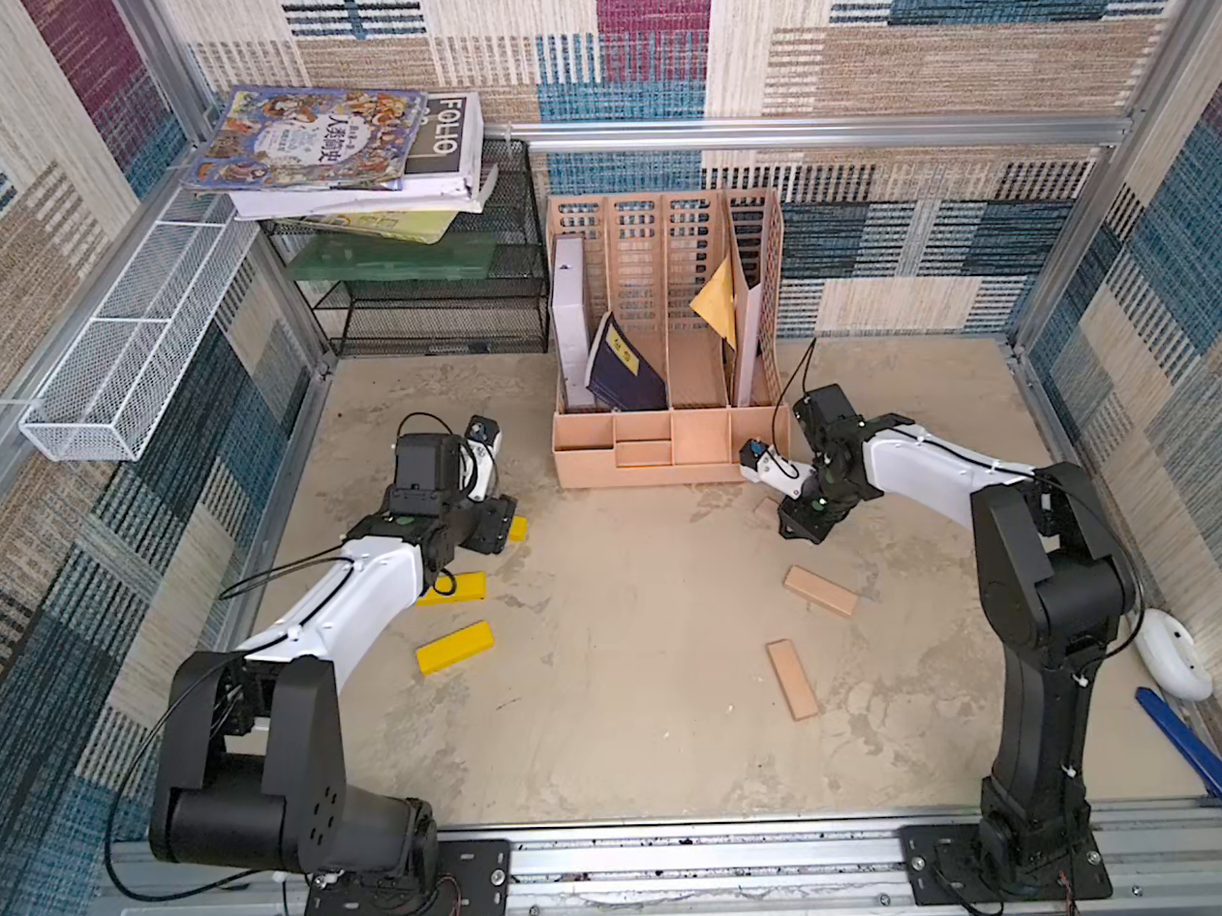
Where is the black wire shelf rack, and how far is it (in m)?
(477, 279), 0.959 m
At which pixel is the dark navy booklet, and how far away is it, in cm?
(614, 358), 105.3 cm
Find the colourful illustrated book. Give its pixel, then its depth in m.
(283, 147), 0.819 m
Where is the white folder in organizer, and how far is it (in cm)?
(570, 292), 100.2 cm
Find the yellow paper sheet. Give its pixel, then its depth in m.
(717, 300), 0.923 m
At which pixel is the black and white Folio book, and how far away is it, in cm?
(444, 174), 80.6 cm
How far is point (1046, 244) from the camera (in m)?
1.131
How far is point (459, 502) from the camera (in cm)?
79.2
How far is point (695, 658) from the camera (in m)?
0.894
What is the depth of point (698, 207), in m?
1.076
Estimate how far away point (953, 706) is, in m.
0.862
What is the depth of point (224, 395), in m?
0.997
